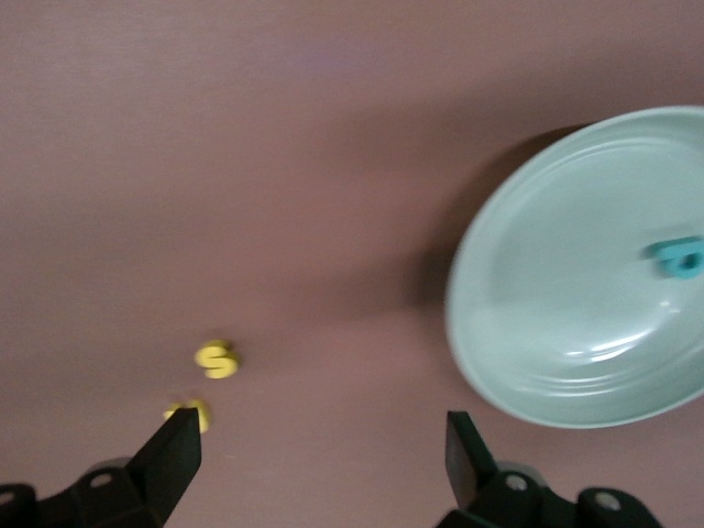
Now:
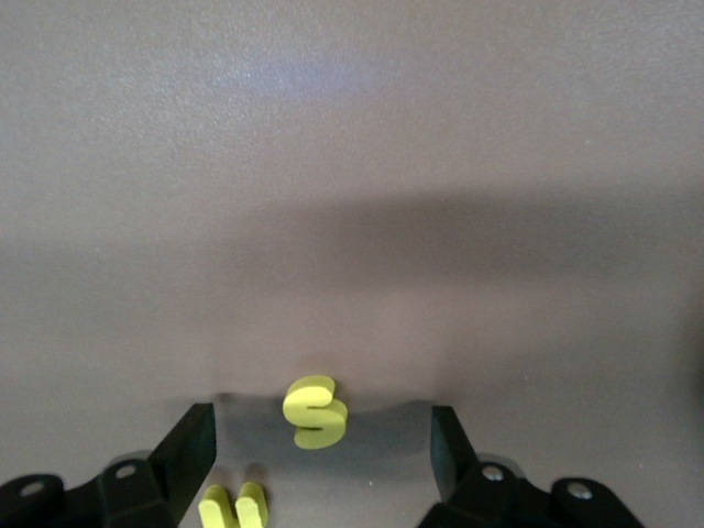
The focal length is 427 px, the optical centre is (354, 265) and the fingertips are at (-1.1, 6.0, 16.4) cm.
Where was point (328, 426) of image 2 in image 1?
[226, 366]
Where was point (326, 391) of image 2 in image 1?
[221, 347]
